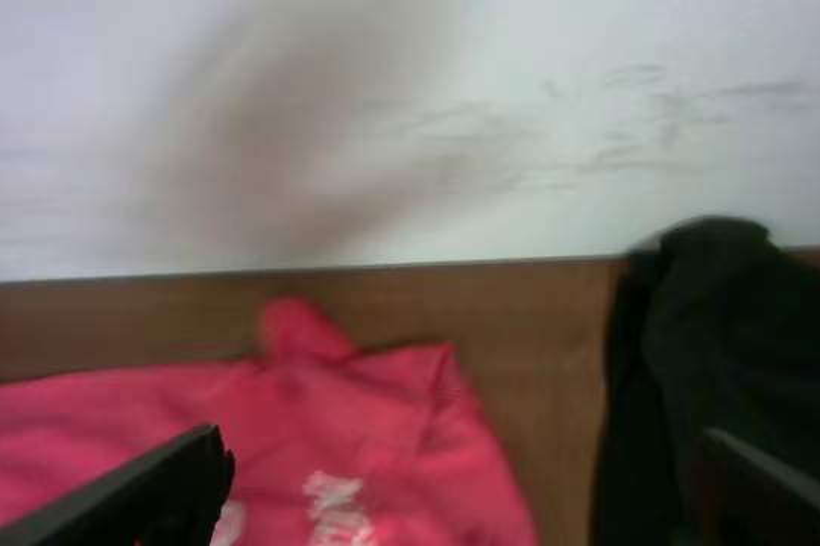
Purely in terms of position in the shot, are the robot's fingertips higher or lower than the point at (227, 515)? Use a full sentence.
In the shot, the robot's fingertips appear higher than the point at (227, 515).
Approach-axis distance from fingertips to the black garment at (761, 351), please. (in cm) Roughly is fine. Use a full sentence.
In the gripper's forward direction, the gap from the tips to the black garment at (761, 351) measures 22 cm.
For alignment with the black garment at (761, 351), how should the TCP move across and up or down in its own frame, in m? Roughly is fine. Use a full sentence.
In the gripper's frame, pointing the fingers straight at the black garment at (761, 351) calls for a shift of 0.21 m to the right and 0.12 m down.
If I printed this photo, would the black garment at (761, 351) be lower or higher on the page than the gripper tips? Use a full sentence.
In the photo, the black garment at (761, 351) appears higher than the gripper tips.
